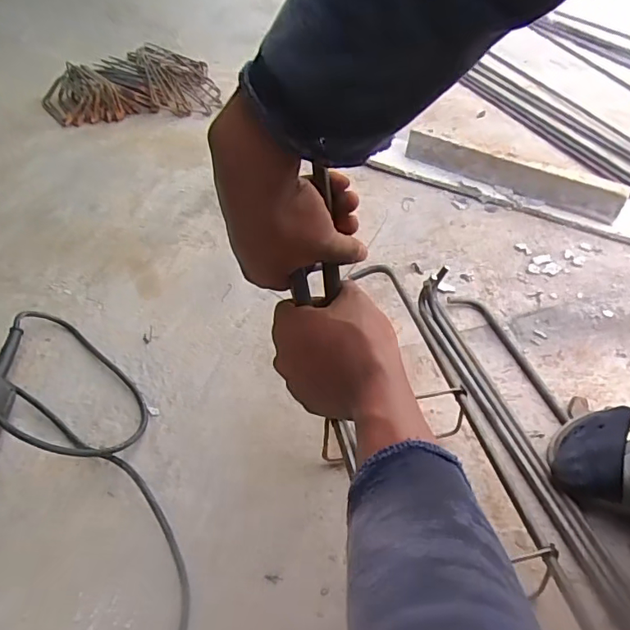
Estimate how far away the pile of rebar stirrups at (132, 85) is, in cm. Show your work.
Edge pixels: (42, 104), (220, 91)
Actual size ≈ 39.8 cm
Size in the image = √((220 - 42)² + (104 - 91)²) = 178 px
Focal length ≈ 520 px
Distance from the camera = focal length × actual size / size in the image = 520 × 39.8 / 178 = 116.3 cm
